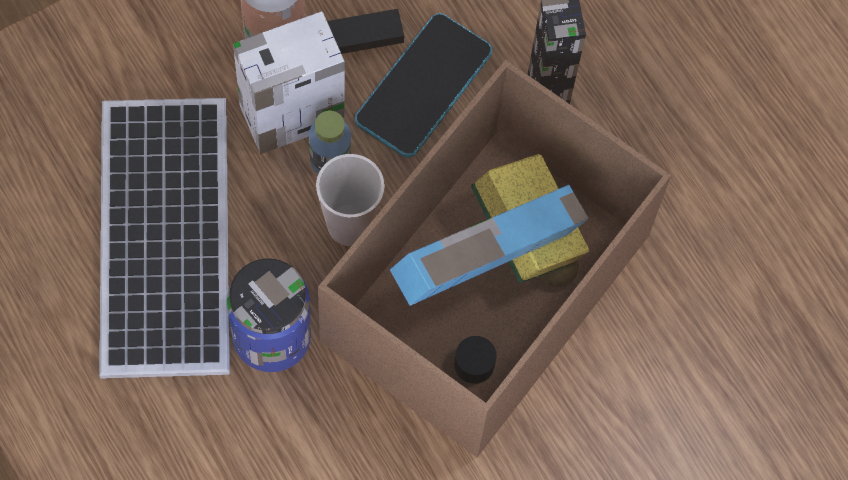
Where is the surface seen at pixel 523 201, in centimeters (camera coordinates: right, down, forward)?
(9.9, -3.8, 221.5)

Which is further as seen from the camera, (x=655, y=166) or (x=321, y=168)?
(x=321, y=168)

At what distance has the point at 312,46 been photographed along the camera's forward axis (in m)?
2.21

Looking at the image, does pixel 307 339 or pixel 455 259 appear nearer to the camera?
pixel 455 259

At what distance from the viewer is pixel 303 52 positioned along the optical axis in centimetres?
221.0

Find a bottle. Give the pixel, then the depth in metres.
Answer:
[328,139], 2.252 metres

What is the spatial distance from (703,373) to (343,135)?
440 millimetres

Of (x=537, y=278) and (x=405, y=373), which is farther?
(x=537, y=278)

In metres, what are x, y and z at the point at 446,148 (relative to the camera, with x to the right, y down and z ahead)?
(0.022, -0.090, 2.191)

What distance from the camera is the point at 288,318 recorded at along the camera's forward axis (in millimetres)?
2136

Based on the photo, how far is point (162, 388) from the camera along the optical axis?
7.375ft

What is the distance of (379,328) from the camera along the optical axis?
209.9 cm

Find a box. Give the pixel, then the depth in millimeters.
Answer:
(488,244), 2120 millimeters

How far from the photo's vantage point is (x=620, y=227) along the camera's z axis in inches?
91.38

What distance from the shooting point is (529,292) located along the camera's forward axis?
229.3 cm

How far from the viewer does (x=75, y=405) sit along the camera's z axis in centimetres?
223.9

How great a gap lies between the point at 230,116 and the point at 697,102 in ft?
1.63

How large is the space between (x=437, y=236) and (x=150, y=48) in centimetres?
37.2

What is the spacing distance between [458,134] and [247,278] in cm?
25.3
